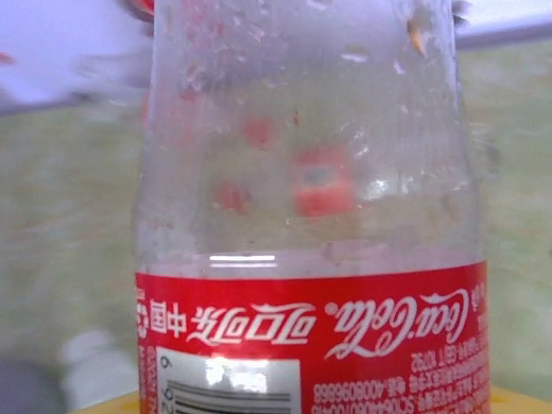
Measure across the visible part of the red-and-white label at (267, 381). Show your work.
Real size ~ 5.3 cm
Endpoints: (141, 385), (489, 376)
Size in pixels = sqrt((489 - 141)**2 + (385 - 376)**2) = 348 px
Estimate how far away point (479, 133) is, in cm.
38.2
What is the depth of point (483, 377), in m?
0.063
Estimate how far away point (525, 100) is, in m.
0.382
